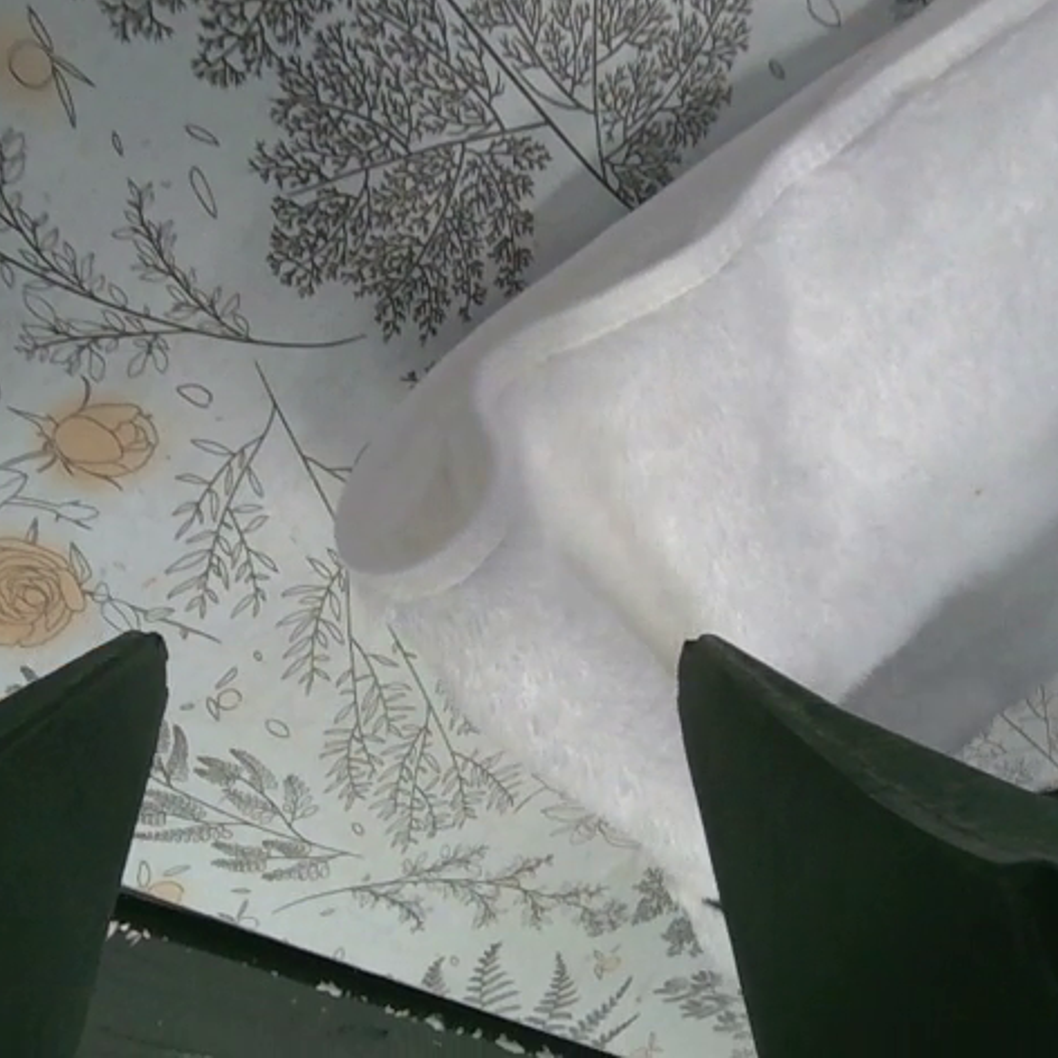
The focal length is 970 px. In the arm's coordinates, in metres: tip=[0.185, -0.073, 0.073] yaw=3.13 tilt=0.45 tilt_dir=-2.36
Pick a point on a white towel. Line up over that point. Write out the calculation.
White towel: at (958, 364)
Going straight down, the gripper lands at: (319, 453)
Error right in the image ≈ 0.138 m
Error up in the image ≈ 0.015 m
Image right, in the arm's axes = (cos(yaw), sin(yaw)) = (cos(3.13), sin(3.13)) = (-1.000, 0.012)
Image up, in the arm's axes = (-sin(yaw), cos(yaw)) = (-0.012, -1.000)
Move = error right · image right + error up · image up = 0.138 · (-1.000, 0.012) + 0.015 · (-0.012, -1.000) = (-0.138, -0.013) m
Goal = tip + move = (0.185, -0.073) + (-0.138, -0.013) = (0.047, -0.086) m
Distance to move = √((-0.138)² + (-0.013)²) = 0.139 m
Lined up already (within 0.02 m)? 0.139 ≥ 0.02, so no
